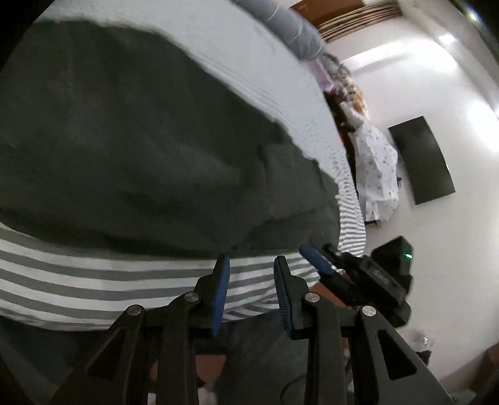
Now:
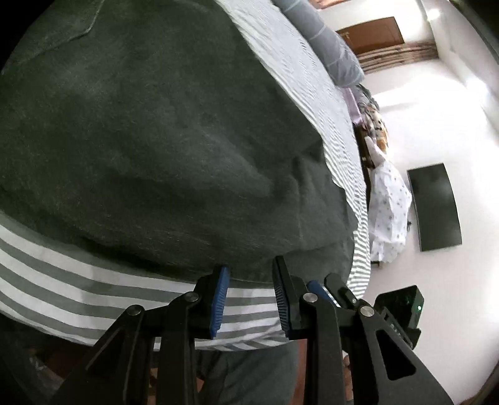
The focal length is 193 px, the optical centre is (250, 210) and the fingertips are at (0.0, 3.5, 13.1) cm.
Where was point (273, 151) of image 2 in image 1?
[239, 146]
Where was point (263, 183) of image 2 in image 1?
[234, 173]
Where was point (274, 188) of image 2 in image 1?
[240, 177]
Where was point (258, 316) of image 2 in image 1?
[255, 280]
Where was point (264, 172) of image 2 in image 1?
[233, 165]
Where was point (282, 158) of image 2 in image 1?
[247, 149]
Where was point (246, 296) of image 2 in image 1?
[242, 264]
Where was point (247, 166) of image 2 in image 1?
[219, 163]
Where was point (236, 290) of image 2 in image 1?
[234, 260]
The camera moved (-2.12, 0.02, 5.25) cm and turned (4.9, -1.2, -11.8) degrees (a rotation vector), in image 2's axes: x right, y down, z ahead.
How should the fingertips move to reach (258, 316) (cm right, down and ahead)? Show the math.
In image 1: (255, 280)
Lens distortion: too large to triangulate
Depth by eye ≈ 18.8 cm
Right of the camera ≈ 0.9 cm
Down from the camera ≈ 11.6 cm
From the fingertips = (right, down, depth) - fingertips = (0.9, 11.6, 18.8) - (0.0, 3.5, 13.1) = (0.9, 8.1, 5.7) cm
Between the fingers? no
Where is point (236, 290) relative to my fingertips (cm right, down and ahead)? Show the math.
In image 1: (234, 260)
Lens distortion: too large to triangulate
Depth by eye ≈ 16.5 cm
Right of the camera ≈ -1.2 cm
Down from the camera ≈ 7.3 cm
From the fingertips = (right, down, depth) - fingertips = (-1.2, 7.3, 16.5) - (0.0, 3.5, 13.1) = (-1.2, 3.8, 3.4) cm
Between the fingers? no
